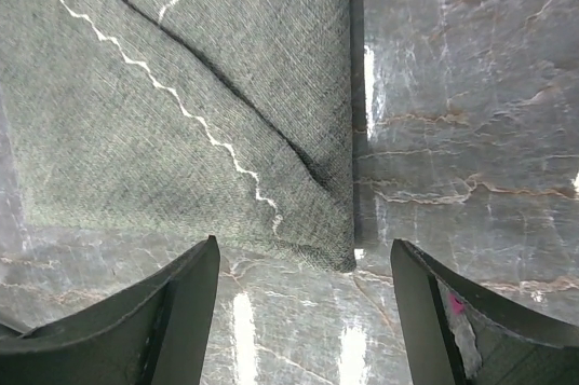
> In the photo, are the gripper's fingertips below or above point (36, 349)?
Above.
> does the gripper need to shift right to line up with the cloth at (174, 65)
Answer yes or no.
No.
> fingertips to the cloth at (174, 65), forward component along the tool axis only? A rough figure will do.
9 centimetres.
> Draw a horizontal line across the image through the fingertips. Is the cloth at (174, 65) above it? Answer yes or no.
Yes.
